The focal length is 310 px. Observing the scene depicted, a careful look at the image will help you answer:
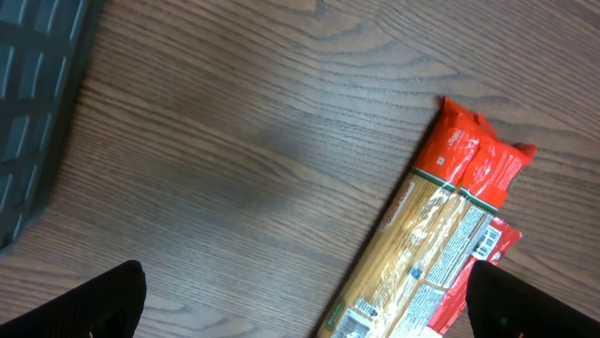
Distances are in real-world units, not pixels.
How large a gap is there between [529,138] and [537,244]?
0.364 ft

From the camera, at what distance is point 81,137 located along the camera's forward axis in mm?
243

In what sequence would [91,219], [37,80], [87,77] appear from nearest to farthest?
[37,80] → [87,77] → [91,219]

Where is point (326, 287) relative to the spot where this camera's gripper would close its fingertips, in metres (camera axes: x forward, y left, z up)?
(0.197, -0.025, -0.079)

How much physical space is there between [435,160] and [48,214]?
0.327 meters

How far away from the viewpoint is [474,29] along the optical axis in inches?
10.08

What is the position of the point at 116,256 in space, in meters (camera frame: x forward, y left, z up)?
(0.266, 0.163, -0.076)

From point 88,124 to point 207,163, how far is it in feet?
0.320

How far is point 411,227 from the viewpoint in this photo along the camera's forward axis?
0.255m

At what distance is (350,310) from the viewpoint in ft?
0.888

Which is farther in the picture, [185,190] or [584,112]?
[584,112]

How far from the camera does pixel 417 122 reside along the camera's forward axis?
10.54 inches

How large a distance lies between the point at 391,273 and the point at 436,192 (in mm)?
78

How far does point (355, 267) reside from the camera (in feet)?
0.923

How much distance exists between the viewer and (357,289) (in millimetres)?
270

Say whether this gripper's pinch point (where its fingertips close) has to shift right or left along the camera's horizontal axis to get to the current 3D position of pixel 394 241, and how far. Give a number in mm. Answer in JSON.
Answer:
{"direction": "right", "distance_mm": 80}

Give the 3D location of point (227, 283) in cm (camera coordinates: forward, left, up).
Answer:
(28.1, 6.9, -10.5)

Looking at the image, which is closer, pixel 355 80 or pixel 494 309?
pixel 494 309

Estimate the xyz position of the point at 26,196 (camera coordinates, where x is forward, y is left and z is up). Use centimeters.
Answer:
(21.9, 19.9, -1.9)

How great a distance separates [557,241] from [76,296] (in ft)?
1.298

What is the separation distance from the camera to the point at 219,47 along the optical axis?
0.783ft

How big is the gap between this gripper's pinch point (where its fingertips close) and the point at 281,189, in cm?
17.4

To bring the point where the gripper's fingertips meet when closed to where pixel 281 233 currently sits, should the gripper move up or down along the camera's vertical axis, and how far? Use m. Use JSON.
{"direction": "down", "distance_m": 0.023}

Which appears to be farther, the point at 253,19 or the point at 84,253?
the point at 84,253

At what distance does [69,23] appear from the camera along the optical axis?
0.633 feet

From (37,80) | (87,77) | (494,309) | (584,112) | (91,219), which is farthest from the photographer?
(584,112)

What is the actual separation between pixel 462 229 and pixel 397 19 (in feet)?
0.598
